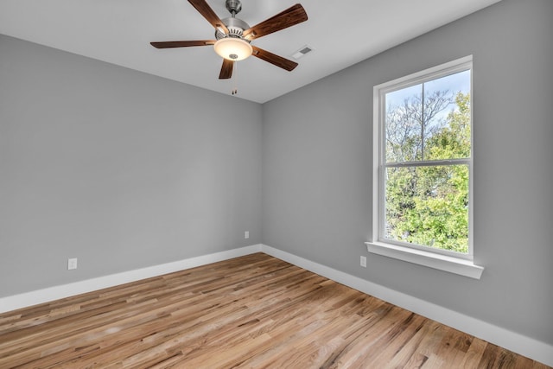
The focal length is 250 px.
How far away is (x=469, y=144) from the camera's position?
7.15 ft

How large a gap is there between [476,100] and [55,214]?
13.9 ft

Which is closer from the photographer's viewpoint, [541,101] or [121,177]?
[541,101]

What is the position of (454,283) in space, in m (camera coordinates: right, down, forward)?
(1.55, 0.86, 2.18)

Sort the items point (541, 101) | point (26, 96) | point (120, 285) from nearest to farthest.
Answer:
1. point (541, 101)
2. point (26, 96)
3. point (120, 285)

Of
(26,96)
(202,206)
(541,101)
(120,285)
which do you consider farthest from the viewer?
(202,206)

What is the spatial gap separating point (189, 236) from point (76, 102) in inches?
83.8

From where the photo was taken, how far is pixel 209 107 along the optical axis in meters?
3.88

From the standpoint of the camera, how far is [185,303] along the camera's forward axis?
265 cm

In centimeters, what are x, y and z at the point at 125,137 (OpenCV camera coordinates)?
(-190, -59, 315)

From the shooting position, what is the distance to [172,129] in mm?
3512

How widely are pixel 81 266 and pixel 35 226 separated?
62cm

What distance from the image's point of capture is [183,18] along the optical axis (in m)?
2.18

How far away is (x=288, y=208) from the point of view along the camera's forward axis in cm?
399

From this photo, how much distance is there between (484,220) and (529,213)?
0.89 feet

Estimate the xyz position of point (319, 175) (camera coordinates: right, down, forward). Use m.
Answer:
(0.59, -0.12, 3.47)

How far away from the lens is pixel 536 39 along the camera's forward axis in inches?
71.5

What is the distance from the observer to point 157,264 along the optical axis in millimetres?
3385

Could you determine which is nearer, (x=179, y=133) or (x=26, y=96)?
(x=26, y=96)

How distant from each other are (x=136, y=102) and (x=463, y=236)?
3913mm

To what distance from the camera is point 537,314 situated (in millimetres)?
1790

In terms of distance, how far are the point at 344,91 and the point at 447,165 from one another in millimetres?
1482
